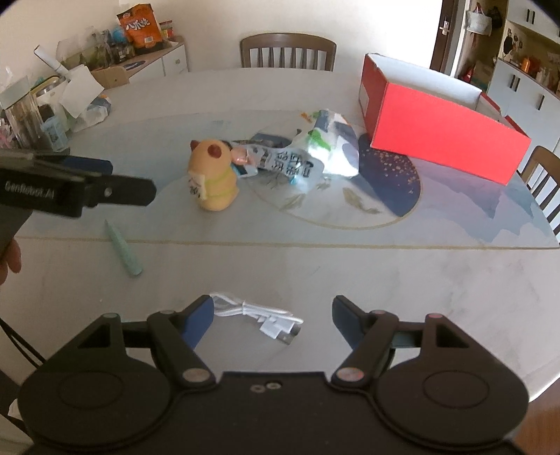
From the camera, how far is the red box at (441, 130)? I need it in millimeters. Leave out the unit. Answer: 286
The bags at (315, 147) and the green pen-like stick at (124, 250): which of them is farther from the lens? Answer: bags
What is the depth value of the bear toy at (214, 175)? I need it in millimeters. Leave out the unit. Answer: 223
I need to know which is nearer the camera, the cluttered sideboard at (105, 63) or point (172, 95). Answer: point (172, 95)
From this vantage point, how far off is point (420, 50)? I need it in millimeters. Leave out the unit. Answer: 917
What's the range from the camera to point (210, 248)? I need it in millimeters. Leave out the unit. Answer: 239
